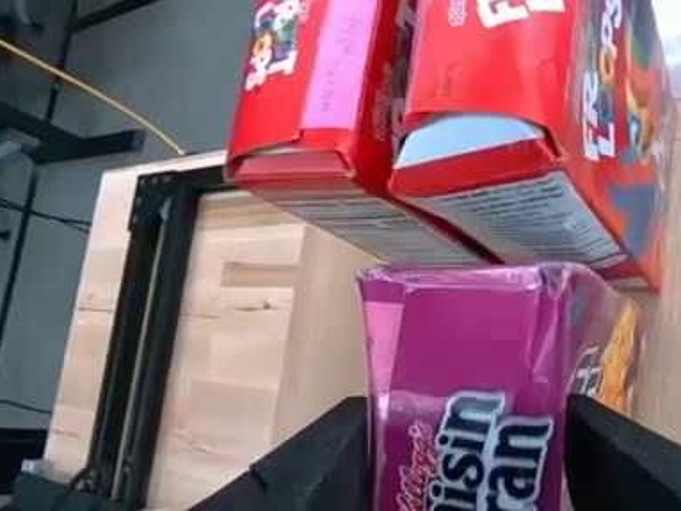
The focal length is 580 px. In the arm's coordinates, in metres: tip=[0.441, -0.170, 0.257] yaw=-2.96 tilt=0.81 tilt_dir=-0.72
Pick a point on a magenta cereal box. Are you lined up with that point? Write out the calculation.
Magenta cereal box: at (480, 470)
Spot straight below the gripper: (472, 416)
Error right in the image ≈ 0.010 m
Error up in the image ≈ -0.010 m
Image right, in the arm's axes = (cos(yaw), sin(yaw)) = (cos(-2.96), sin(-2.96)) = (-0.984, -0.181)
Image up, in the arm's axes = (-sin(yaw), cos(yaw)) = (0.181, -0.984)
Move = error right * image right + error up * image up = 0.010 * (-0.984, -0.181) + (-0.010) * (0.181, -0.984) = (-0.012, 0.008) m
Goal = tip + move = (0.441, -0.170) + (-0.012, 0.008) = (0.429, -0.162) m
Length of the move = sqrt((-0.012)^2 + 0.008^2) = 0.014 m
Lined up (within 0.02 m)? 0.014 < 0.02, so yes
